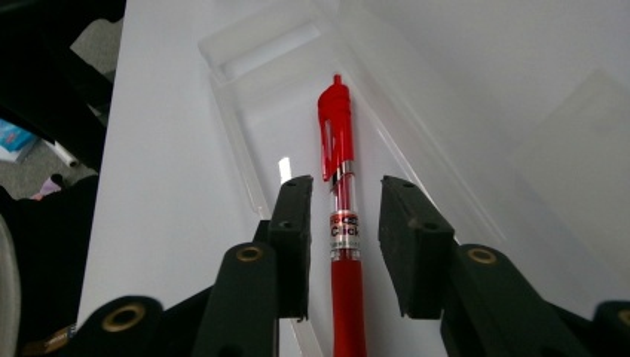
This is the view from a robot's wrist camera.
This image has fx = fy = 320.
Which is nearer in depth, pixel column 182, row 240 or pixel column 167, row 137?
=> Pixel column 182, row 240
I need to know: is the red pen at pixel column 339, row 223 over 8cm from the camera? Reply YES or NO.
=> YES
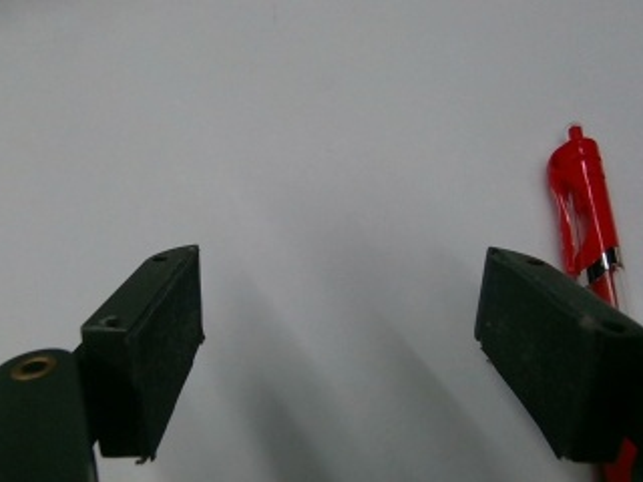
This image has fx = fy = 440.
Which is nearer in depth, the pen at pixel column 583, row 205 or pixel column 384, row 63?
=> The pen at pixel column 583, row 205
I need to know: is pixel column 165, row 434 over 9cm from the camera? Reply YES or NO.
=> YES
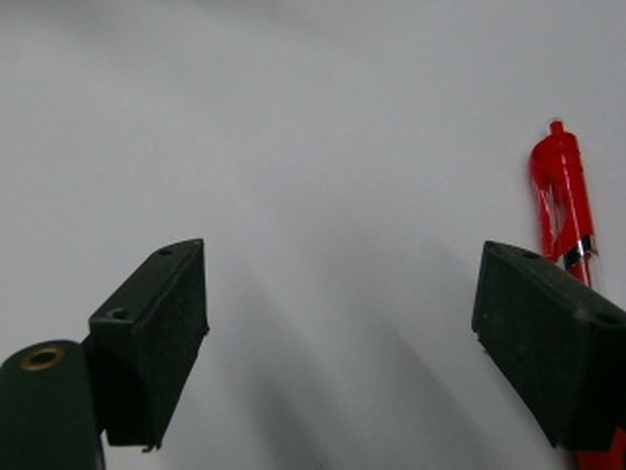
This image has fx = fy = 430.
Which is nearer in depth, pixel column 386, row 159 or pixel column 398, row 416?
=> Pixel column 398, row 416
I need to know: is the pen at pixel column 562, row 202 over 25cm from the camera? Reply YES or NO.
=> NO
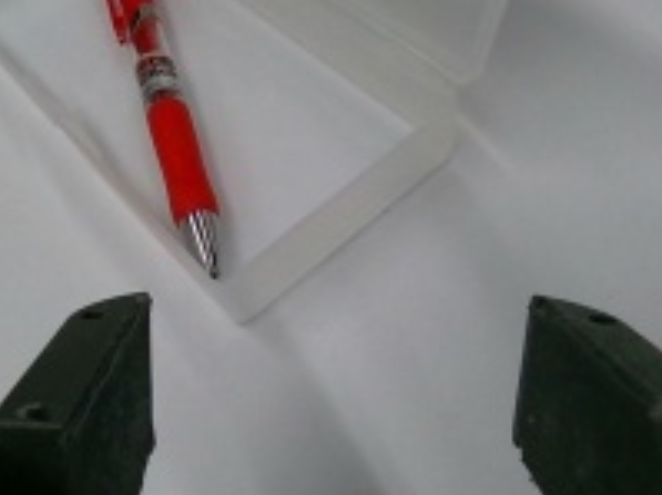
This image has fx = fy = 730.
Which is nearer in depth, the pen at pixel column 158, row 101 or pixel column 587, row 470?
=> Pixel column 587, row 470
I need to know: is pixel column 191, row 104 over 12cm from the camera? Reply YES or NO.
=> YES
